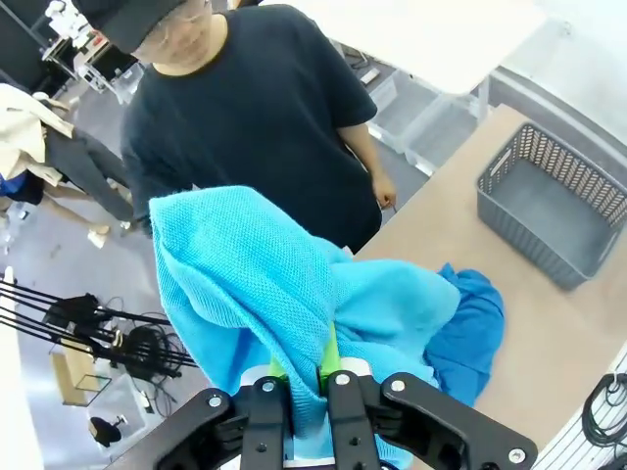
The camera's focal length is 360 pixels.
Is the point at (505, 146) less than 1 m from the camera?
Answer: yes
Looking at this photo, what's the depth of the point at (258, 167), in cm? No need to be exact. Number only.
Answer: 65
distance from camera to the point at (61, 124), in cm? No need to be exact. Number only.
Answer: 160
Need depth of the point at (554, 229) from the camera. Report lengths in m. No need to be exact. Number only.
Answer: 0.65
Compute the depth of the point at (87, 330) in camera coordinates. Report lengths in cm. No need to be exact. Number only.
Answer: 116
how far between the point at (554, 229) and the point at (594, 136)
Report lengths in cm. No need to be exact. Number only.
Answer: 145
